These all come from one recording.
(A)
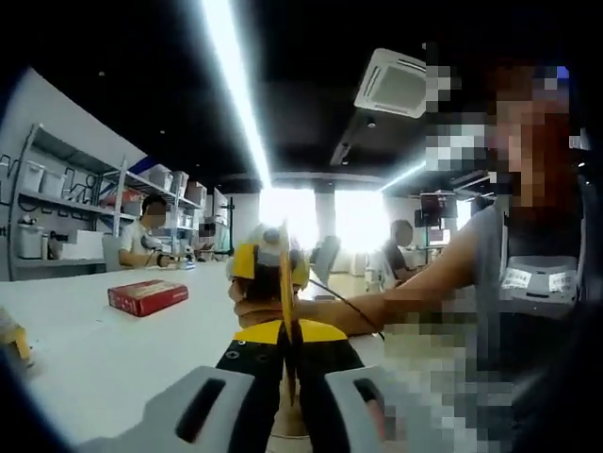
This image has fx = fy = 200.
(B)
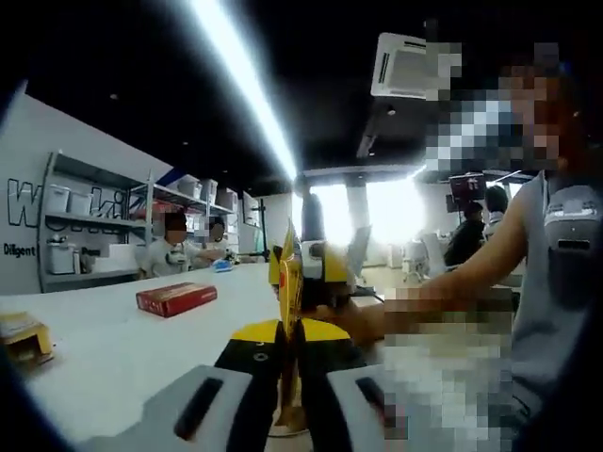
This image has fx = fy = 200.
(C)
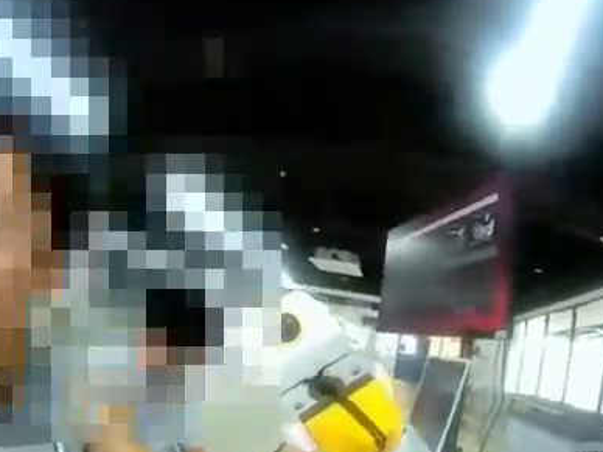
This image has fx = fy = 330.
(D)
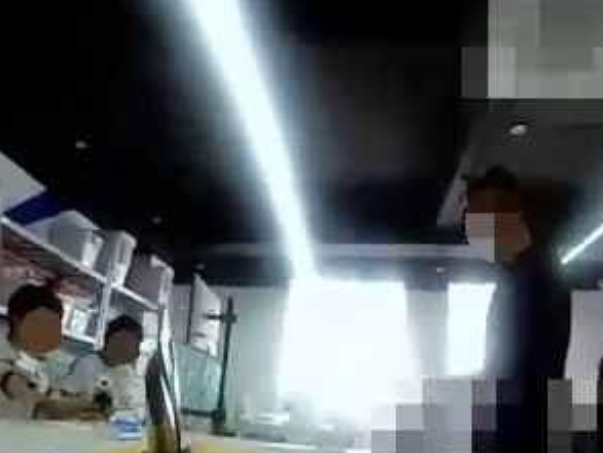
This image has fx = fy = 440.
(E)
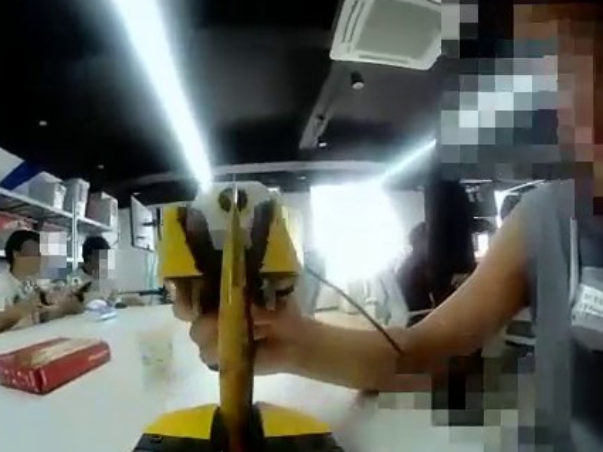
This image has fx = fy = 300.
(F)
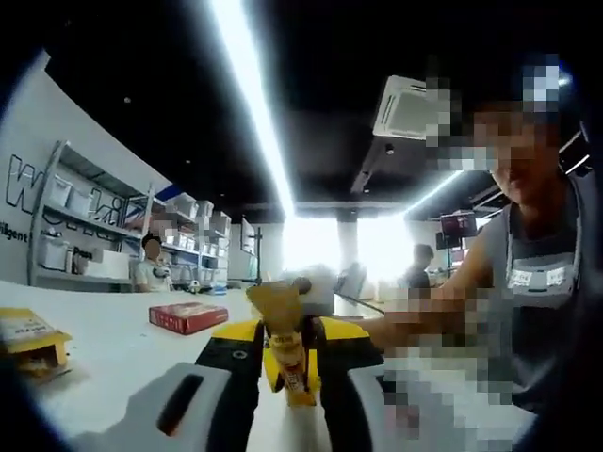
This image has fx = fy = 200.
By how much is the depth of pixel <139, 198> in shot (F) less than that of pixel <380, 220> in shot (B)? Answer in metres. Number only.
2.49

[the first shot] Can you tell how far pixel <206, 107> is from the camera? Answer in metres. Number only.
2.18

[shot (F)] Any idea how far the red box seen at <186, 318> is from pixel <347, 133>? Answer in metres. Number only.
2.79

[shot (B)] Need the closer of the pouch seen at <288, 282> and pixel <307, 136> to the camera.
pouch seen at <288, 282>

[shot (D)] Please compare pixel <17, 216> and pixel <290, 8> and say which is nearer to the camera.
pixel <290, 8>

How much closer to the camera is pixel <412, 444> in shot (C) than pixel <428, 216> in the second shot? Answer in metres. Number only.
3.62

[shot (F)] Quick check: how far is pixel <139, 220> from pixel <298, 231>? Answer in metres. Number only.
3.93

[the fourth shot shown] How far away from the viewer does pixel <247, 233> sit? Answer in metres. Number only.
5.01

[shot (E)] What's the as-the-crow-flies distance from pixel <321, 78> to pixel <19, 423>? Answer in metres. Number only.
3.22

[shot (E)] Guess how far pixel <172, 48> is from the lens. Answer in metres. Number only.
2.06

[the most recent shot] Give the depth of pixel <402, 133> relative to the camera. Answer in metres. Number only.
1.92

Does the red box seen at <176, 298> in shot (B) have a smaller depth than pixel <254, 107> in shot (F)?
Yes.

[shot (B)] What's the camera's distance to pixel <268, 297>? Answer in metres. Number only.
0.62

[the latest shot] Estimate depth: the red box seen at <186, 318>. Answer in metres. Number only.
0.42

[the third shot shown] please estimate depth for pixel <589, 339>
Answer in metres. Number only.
2.83

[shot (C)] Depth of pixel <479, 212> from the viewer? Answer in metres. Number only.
0.63

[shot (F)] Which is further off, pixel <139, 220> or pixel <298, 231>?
pixel <298, 231>

